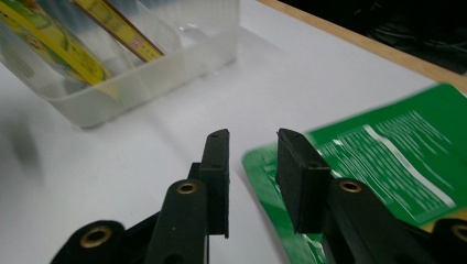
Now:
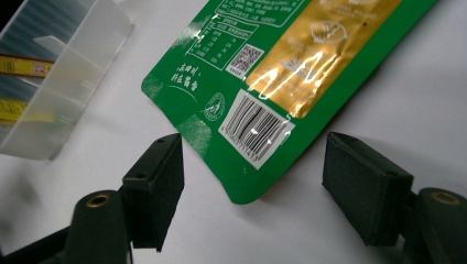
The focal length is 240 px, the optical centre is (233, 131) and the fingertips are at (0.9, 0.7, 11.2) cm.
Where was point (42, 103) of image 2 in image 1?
[122, 82]
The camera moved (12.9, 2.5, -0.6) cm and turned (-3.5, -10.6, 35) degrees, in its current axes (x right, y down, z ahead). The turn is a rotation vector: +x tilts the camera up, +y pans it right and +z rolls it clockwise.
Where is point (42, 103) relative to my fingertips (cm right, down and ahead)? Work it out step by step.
Same point in image 1: (122, 82)
Lens distortion: small
Corrected for the turn = (122, 82) rotated by (3.5, 10.6, -35) degrees = (158, 127)
Parallax in x = 158 - 42 = 116 px
Pixels from centre = 158 - 233 = -75 px
Depth = (focal length × move right - pixels from centre × move ahead) / parallax = (240 × 12.9 - (-75) × (-0.6)) / 116 = (3096 - 45) / 116 = 3051 / 116 = 26.3 cm
Right of the camera ≈ -21.1 cm
Down from the camera ≈ -3.1 cm
Offset = (right, down, depth) - fingertips = (-21.1, -3.1, 26.3) - (0.9, 0.7, 11.2) = (-22.0, -3.8, 15.1) cm
If I closed now, would that point be between the fingertips? no
